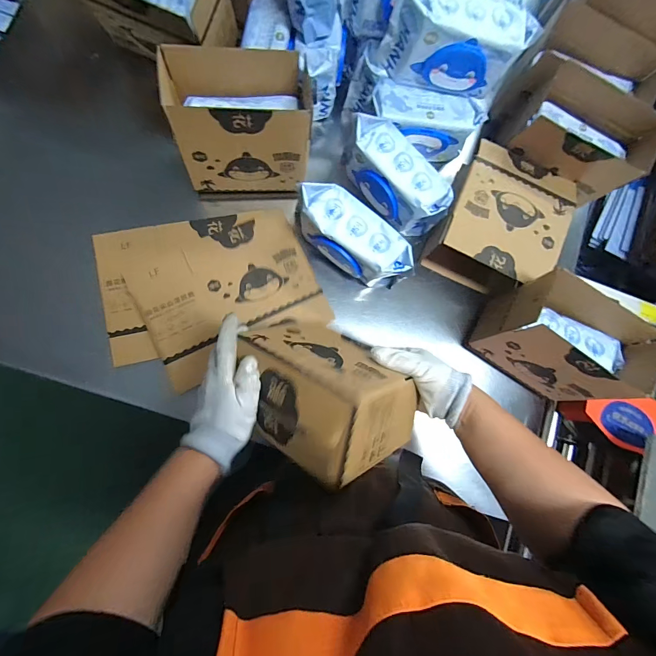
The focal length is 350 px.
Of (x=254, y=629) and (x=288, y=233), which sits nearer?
(x=254, y=629)

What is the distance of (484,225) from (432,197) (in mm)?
92

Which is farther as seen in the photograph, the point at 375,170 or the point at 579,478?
the point at 375,170

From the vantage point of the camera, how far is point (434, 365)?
1.427 feet

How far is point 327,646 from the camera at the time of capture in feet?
0.65

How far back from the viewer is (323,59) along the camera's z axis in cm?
54.9

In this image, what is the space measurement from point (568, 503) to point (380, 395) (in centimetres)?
20.7

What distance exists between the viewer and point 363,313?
2.047 feet

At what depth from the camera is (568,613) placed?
21.6 centimetres

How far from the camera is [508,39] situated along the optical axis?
492 millimetres

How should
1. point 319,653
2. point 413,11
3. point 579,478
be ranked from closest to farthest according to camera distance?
point 319,653, point 579,478, point 413,11

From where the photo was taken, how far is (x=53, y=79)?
687 mm

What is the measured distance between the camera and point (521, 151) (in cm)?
60.1

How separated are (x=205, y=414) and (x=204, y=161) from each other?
37.2 centimetres

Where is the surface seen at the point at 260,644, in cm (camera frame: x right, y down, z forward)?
(-3.8, 17.8, 19.9)

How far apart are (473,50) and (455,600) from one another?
64.4 centimetres

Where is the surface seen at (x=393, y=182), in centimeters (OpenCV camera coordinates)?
(10.1, -22.7, 54.9)

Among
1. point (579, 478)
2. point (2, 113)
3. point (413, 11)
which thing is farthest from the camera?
point (2, 113)

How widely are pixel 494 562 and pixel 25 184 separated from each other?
3.147ft

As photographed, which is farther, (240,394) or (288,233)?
(288,233)

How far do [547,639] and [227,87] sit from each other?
2.338 feet

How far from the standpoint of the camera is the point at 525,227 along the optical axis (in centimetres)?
56.5

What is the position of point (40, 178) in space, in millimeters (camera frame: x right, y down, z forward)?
(-586, -304, 720)
